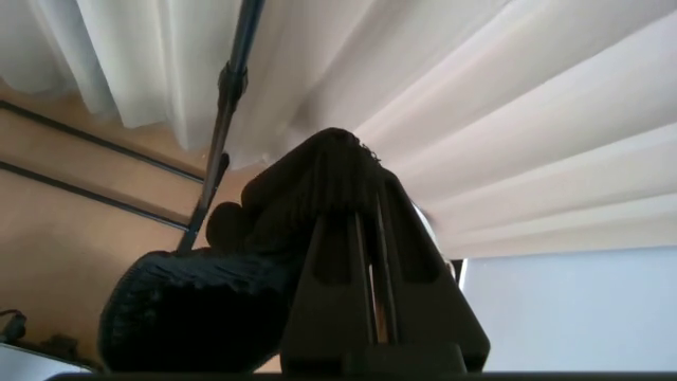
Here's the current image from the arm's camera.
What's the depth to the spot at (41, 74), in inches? 39.5 in
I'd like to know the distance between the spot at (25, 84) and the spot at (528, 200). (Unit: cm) 144.4 cm
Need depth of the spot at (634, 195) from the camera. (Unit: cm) 64.9 cm
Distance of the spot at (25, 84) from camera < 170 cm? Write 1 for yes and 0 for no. 1
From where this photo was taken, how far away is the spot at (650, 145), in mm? 521 mm
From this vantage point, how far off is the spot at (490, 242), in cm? 113.1 cm
